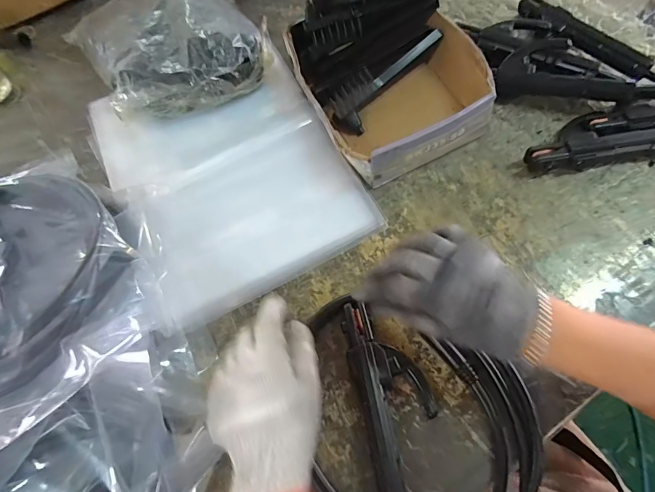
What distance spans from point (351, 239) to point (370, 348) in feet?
0.436

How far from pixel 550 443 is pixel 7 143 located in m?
0.809

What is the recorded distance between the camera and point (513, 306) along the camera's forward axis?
287 millimetres

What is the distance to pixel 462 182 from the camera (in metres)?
0.471

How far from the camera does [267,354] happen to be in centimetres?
32.4

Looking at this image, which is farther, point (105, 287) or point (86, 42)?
point (86, 42)

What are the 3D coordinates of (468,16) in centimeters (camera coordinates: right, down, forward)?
(21.7, -35.1, 58.8)

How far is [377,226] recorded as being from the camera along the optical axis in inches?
17.96

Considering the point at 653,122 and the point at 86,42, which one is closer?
the point at 653,122

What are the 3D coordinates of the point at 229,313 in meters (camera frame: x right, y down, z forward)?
(-0.108, 0.074, 0.442)

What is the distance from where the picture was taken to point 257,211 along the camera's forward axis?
494 millimetres

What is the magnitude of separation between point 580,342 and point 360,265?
0.739 feet

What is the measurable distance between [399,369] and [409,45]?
1.391 feet

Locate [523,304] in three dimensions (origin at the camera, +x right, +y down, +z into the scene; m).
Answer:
(0.147, 0.044, 0.290)

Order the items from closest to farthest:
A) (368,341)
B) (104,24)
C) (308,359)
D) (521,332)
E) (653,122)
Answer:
1. (521,332)
2. (308,359)
3. (368,341)
4. (653,122)
5. (104,24)

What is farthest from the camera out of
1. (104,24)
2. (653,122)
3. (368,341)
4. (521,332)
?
(104,24)

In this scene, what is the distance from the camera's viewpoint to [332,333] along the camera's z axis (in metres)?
0.419

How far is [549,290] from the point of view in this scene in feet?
1.356

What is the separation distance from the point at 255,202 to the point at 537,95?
0.394 meters

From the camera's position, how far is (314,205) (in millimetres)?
489

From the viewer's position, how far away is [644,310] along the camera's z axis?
0.393 meters

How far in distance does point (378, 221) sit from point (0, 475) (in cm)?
42.3

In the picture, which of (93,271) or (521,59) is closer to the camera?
(93,271)
